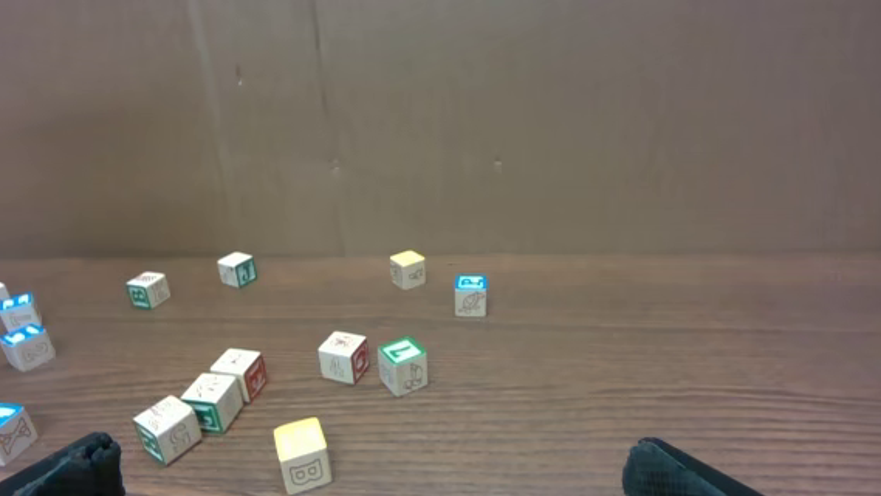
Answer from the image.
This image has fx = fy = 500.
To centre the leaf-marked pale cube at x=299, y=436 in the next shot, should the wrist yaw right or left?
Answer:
left
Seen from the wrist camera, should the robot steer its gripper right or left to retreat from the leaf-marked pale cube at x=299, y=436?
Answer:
right
